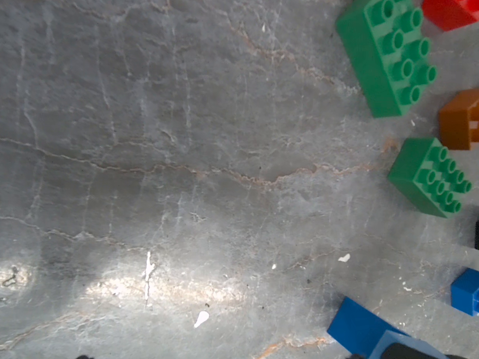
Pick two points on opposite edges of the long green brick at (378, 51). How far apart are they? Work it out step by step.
Actual size ≈ 4.2 cm
Edges: (350, 60), (425, 37)
Size in the image = √((425 - 350)² + (60 - 37)²) = 78 px
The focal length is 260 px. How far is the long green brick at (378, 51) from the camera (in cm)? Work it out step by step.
Depth = focal length · actual size / size in the image = 260 · 4.2 / 78 = 14.0 cm
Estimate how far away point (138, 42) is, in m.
0.11
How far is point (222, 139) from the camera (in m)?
0.14
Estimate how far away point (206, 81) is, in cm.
12.6
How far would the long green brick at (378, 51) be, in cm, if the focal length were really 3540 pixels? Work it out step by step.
Depth = focal length · actual size / size in the image = 3540 · 4.2 / 78 = 190.6 cm
